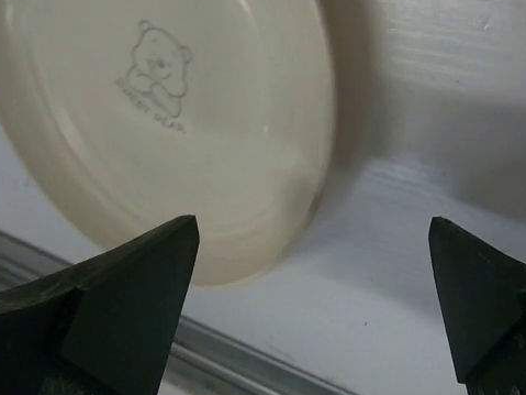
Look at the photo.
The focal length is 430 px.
**Question:** What's the forward offset of the cream plate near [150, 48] from the fingertips along the tool axis? I need it in inches.
**Answer:** 3.4 inches.

**Question:** State the lateral offset of the cream plate with respect to the gripper tips. I need it in inches.
**Answer:** 3.0 inches to the left.

